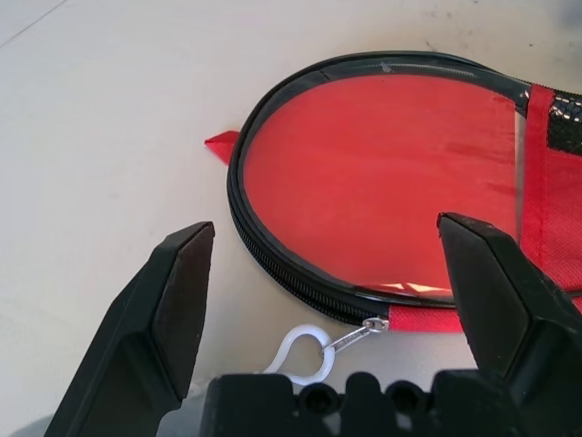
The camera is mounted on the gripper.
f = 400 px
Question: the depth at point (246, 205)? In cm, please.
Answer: Roughly 22 centimeters.

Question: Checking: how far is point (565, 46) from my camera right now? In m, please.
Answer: Maybe 0.29 meters.

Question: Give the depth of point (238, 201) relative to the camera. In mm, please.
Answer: I'd estimate 225 millimeters.

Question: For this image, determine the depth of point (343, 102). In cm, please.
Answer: The camera is 26 centimeters from point (343, 102).

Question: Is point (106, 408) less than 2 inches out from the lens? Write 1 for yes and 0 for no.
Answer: 0

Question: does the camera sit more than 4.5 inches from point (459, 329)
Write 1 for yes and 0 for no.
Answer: 1

